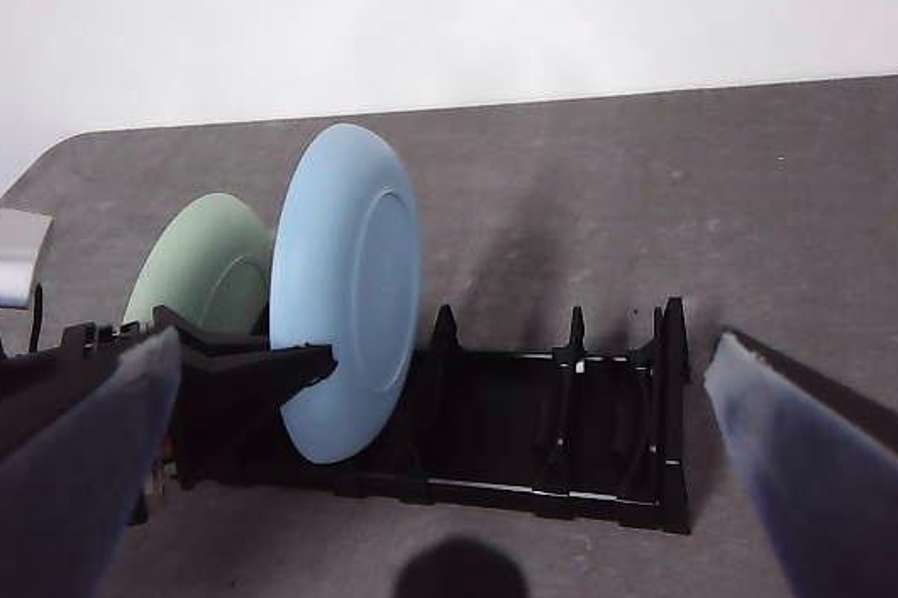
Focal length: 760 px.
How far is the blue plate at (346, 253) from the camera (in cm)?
45.1
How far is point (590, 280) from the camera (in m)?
0.631
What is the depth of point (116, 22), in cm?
92.0
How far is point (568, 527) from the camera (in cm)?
48.3
